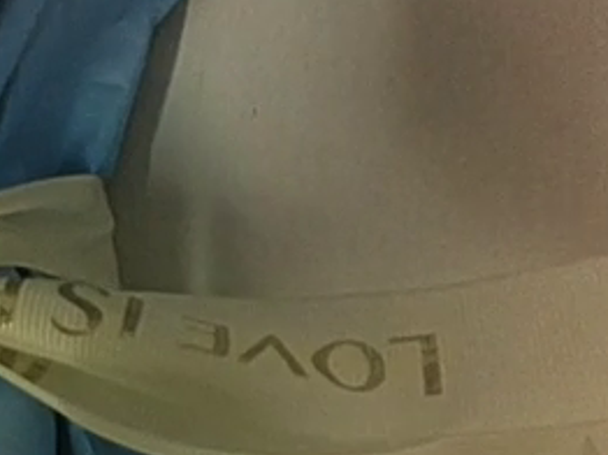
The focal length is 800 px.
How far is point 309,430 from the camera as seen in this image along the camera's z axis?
10.8cm

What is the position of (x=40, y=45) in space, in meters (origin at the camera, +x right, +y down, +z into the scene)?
(-0.041, -0.030, 0.121)

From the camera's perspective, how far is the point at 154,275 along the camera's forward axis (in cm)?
14.7

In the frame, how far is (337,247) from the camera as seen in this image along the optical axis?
0.452ft

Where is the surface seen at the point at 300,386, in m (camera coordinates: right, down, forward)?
(0.000, 0.022, 0.109)

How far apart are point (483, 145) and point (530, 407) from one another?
0.142 feet

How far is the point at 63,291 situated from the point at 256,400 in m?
0.03

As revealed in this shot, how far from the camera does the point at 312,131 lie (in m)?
0.14

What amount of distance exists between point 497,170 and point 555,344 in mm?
30

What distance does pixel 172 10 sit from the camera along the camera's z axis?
149mm

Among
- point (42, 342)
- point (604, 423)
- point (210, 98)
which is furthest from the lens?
point (210, 98)

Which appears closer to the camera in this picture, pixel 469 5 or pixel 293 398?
pixel 293 398

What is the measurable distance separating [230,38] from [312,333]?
61 mm

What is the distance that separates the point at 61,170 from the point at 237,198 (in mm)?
32

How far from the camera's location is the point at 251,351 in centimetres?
10.6

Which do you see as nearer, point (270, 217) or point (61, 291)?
point (61, 291)

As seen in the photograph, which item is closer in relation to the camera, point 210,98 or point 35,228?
point 35,228

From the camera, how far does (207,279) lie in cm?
14.4

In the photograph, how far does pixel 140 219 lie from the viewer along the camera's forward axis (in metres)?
0.15

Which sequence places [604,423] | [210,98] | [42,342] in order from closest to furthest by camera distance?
[42,342] → [604,423] → [210,98]

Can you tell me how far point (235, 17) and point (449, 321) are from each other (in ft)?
0.22

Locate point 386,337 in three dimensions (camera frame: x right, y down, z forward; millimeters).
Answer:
(13, 17, 125)

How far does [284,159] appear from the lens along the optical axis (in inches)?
5.58
